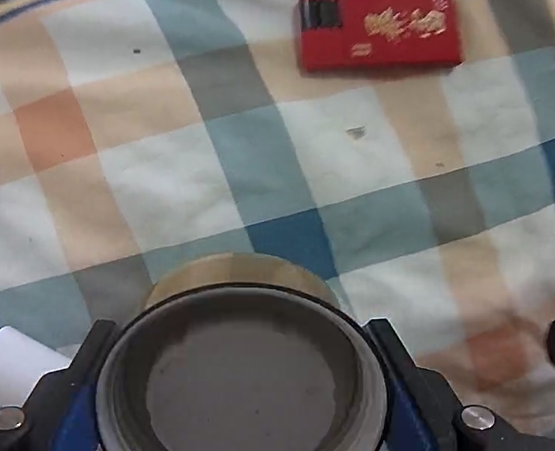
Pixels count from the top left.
### How far does the camera sit from the spot at <145, 186>? Report lengths in cm.
around 17cm

### Point to the red flat box, then give the depth in cm. Answer "null" if you can't see it.
<378, 30>, 18cm

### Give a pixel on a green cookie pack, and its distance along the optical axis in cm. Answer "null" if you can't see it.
null

### What's the straight distance from the spot at <333, 431> over to the spot at <124, 263>? Report lengths in cm.
around 11cm

### What is the depth value of the checked cloth at pixel <311, 162>? Report lengths in cm. Answer "null" if you can't see it.
around 18cm

